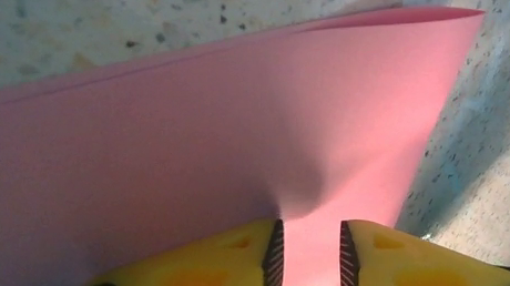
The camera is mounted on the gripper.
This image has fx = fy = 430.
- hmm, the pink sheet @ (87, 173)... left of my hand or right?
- Left.
